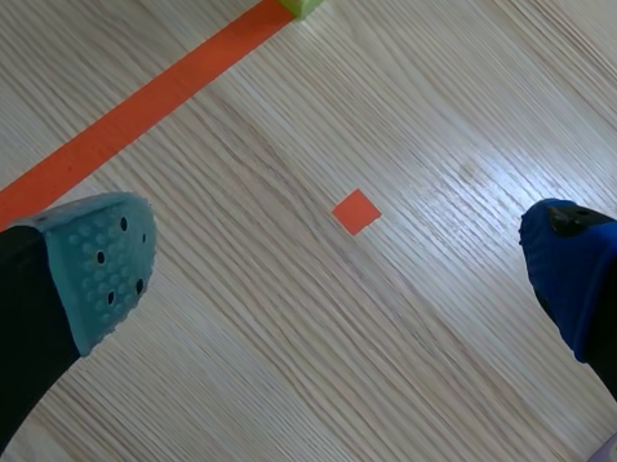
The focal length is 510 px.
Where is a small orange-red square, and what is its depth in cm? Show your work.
Pixel: (355, 212)
Edges: (342, 225), (368, 202)
Apparent size = √((368 - 342)² + (225 - 202)²) = 35 px
Physical size ≈ 1.9 cm
Depth = focal length × physical size / apparent size = 510 × 1.9 / 35 = 27.7 cm
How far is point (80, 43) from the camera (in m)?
0.264
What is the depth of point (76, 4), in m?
0.267
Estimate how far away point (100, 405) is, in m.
0.233
